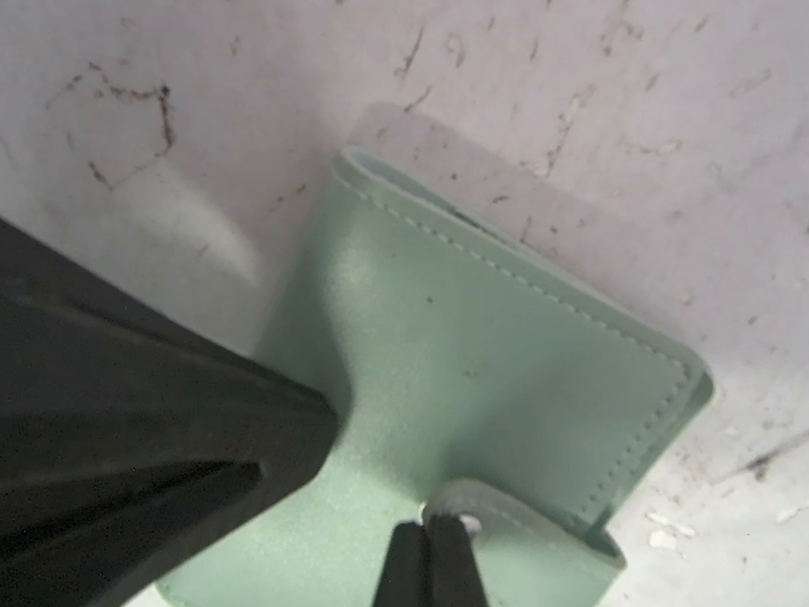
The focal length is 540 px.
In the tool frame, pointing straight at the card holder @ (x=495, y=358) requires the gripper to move up.
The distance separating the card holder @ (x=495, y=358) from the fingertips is 3.4 cm.
